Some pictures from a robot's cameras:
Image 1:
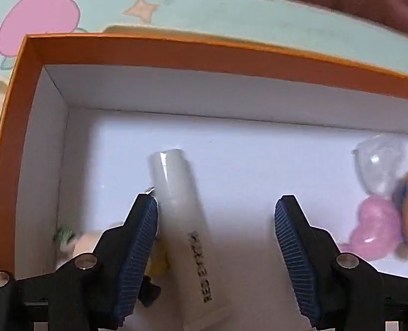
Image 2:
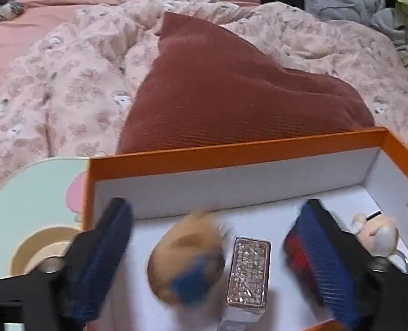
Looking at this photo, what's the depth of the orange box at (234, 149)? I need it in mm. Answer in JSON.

{"estimate_mm": 204}

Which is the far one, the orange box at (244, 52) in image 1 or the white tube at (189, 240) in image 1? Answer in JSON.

{"estimate": "white tube"}

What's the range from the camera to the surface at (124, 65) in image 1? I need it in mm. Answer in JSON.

{"estimate_mm": 109}

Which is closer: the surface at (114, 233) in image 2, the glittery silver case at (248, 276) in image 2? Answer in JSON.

{"estimate": "surface at (114, 233) in image 2"}

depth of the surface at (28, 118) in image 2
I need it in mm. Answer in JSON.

{"estimate_mm": 473}

